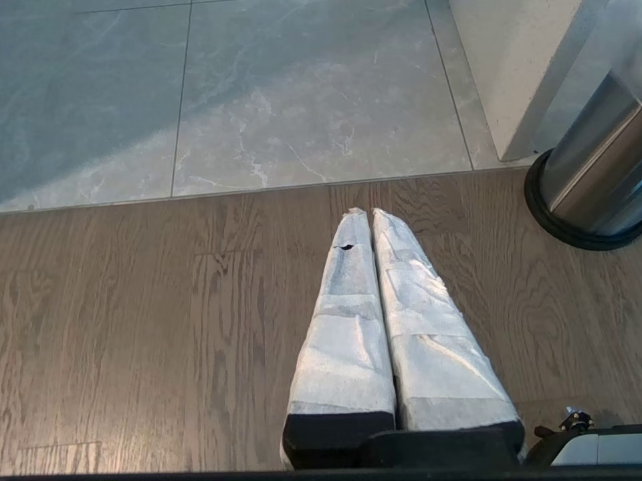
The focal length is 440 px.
bin position in the image:
(612, 166)
point (595, 141) distance from viewpoint:
63.9 cm
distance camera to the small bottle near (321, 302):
not in view
